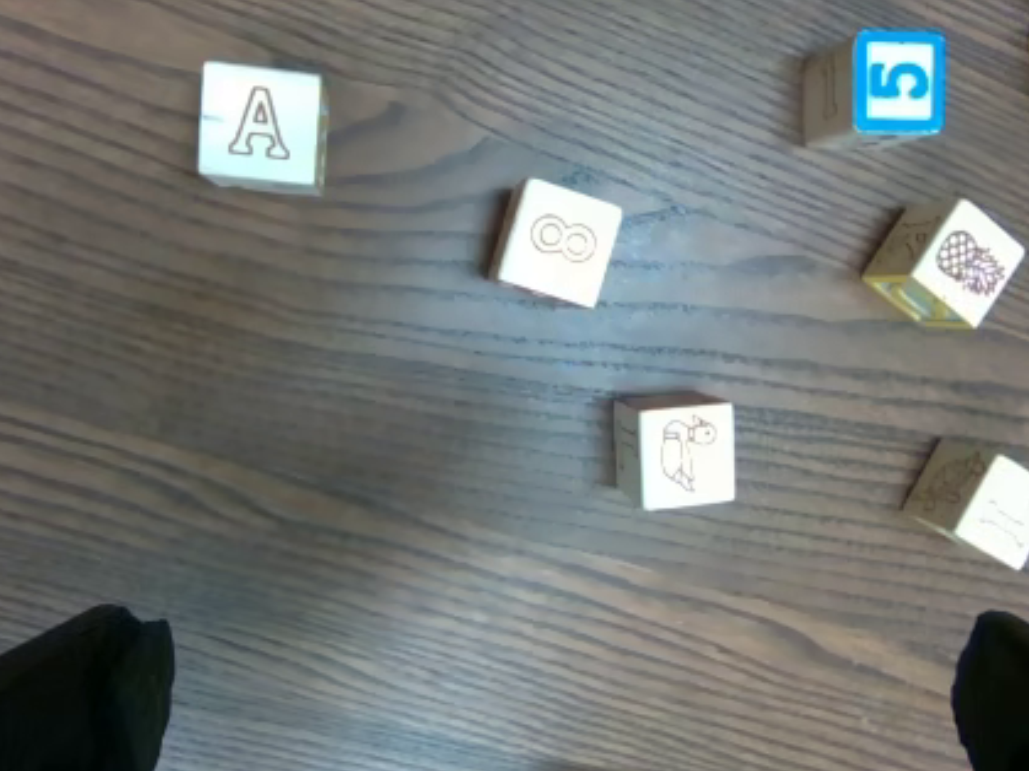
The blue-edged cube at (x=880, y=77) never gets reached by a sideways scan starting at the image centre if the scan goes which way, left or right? Left
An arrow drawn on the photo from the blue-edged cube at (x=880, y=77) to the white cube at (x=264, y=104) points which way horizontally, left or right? Left
